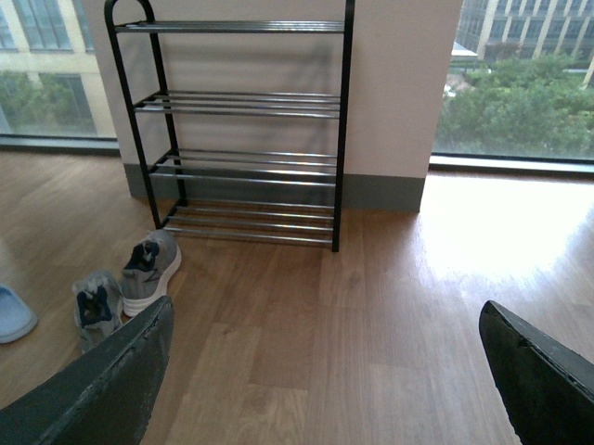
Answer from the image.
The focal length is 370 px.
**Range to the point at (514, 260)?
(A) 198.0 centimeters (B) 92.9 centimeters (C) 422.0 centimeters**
(B)

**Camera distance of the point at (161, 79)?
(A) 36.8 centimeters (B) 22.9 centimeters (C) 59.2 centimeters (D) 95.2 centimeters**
(D)

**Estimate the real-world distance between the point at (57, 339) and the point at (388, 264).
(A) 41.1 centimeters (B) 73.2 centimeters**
(B)

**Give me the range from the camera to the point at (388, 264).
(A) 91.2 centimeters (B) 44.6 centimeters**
(A)

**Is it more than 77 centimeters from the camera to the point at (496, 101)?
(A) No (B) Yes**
(B)

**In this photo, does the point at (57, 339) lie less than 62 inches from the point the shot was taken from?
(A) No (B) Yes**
(B)

